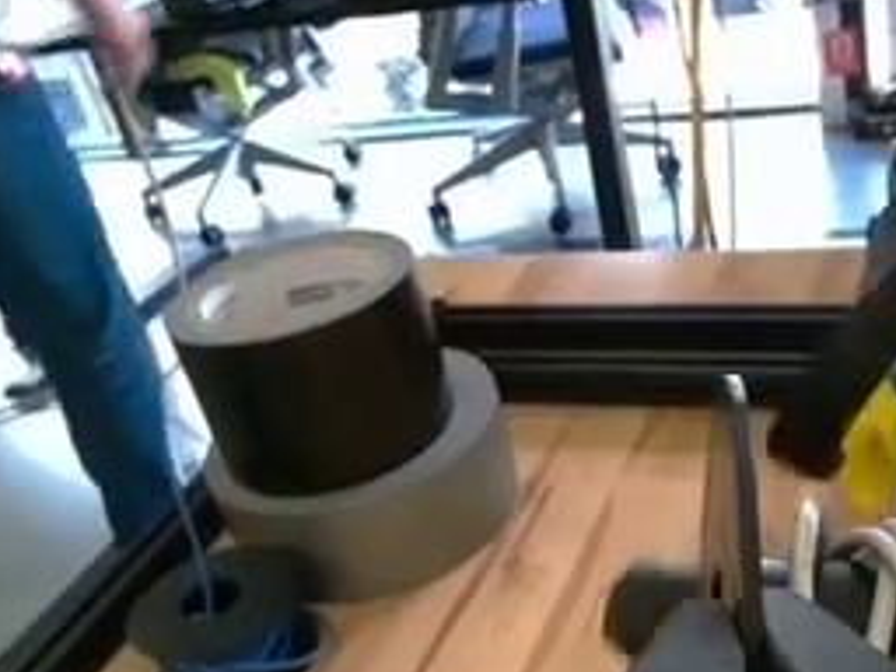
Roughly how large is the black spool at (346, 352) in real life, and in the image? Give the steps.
Real size ≈ 9.9 cm
Endpoints: (200, 402), (433, 324)
Size in the image = √((433 − 200)² + (402 − 324)²) = 246 px
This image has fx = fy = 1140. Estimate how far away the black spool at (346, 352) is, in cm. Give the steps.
Depth = focal length × real size / size in the image = 1140 × 9.9 / 246 = 45.9 cm
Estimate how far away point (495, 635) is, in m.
0.457
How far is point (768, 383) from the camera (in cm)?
55.7
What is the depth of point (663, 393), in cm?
58.1
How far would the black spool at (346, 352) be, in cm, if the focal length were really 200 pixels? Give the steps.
Depth = focal length × real size / size in the image = 200 × 9.9 / 246 = 8.0 cm
